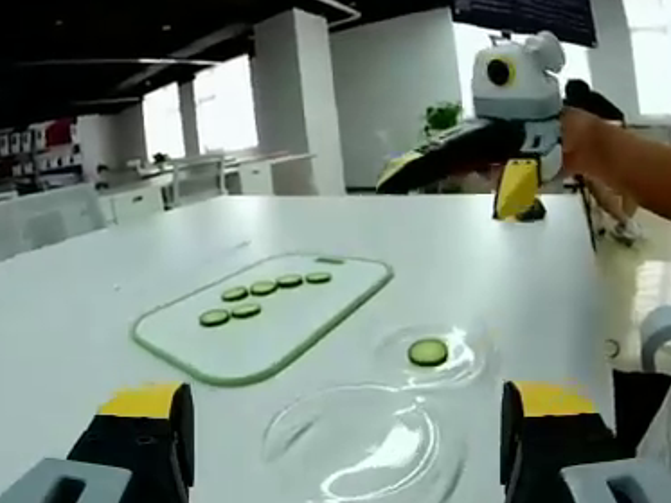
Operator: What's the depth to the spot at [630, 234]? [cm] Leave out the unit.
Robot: 223.6
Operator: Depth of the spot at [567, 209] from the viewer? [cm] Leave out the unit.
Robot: 64.0
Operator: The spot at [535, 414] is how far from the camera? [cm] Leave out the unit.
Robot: 8.3
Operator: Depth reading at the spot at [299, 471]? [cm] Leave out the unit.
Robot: 19.4
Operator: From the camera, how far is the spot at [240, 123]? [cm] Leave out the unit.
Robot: 537.8
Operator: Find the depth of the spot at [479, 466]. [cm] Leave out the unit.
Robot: 17.7
